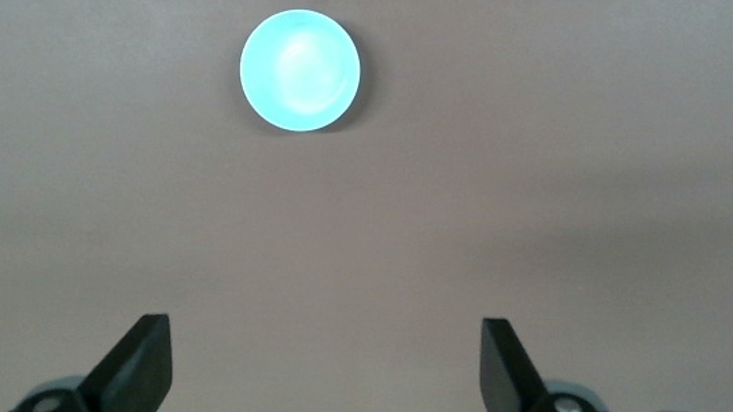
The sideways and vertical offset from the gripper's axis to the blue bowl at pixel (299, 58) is 5.5 centimeters to the left and 9.6 centimeters up.
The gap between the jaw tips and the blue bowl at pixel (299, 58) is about 43.0 centimeters.
